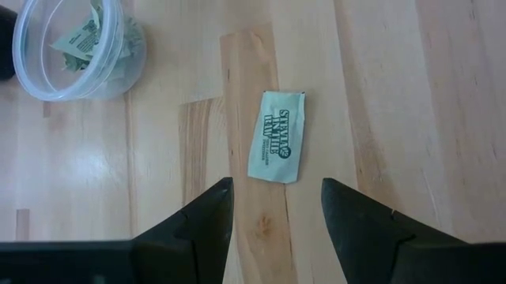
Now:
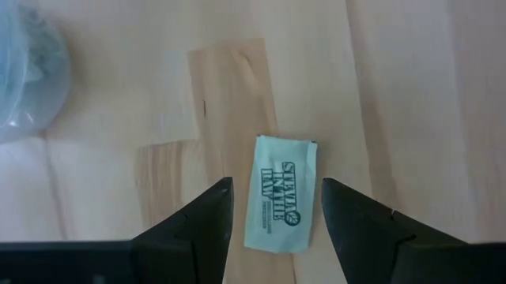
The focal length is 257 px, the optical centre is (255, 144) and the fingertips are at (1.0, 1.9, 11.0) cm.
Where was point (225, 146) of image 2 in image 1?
[240, 100]
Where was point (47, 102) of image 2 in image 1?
[130, 73]
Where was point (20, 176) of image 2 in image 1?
[108, 127]
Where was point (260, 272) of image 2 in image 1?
[259, 198]
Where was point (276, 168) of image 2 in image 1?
[275, 114]
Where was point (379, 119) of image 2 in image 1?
[357, 74]
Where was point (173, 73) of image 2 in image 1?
[210, 51]
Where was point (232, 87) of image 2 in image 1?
[248, 58]
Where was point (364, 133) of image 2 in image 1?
[345, 86]
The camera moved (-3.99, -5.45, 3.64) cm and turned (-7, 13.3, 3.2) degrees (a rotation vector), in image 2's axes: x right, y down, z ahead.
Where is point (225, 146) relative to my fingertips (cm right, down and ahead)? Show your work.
Match in image 1: (240, 100)
Lens distortion: small
With the camera's turn undone = (240, 100) rotated by (7, -13.3, -3.2) degrees = (173, 67)
Disparity in y = 67 − 146 = -79 px
Pixels from centre = 67 − 144 = -77 px
Depth = (focal length × move down − pixels from centre × move ahead) ÷ disparity = (257 × (-5.45) − (-77) × 3.64) ÷ (-79) = (-1400.65 − (-280.28)) ÷ (-79) = -1120.37 ÷ (-79) = 14.2 cm
Right of the camera = (x − centre x) × depth ÷ focal length = (225 − 255) × 14.2 ÷ 257 = -1.7 cm
Down from the camera = (y − centre y) × depth ÷ focal length = (146 − 144) × 14.2 ÷ 257 = 0.1 cm
Offset = (right, down, depth) − fingertips = (-1.7, 0.1, 14.2) − (1.0, 1.9, 11.0) = (-2.7, -1.8, 3.2) cm
Between the fingers? no
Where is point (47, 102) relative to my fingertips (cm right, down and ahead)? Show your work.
Match in image 1: (130, 73)
Lens distortion: small
With the camera's turn undone = (130, 73) rotated by (7, -13.3, -3.2) degrees = (31, 33)
Disparity in y = 33 − 102 = -69 px
Pixels from centre = 33 − 144 = -111 px
Depth = (focal length × move down − pixels from centre × move ahead) ÷ disparity = (257 × (-5.45) − (-111) × 3.64) ÷ (-69) = (-1400.65 − (-404.04)) ÷ (-69) = -996.61 ÷ (-69) = 14.4 cm
Right of the camera ≈ -11.8 cm
Down from the camera ≈ -2.4 cm
Offset = (right, down, depth) − fingertips = (-11.8, -2.4, 14.4) − (1.0, 1.9, 11.0) = (-12.8, -4.3, 3.4) cm
Between the fingers? no
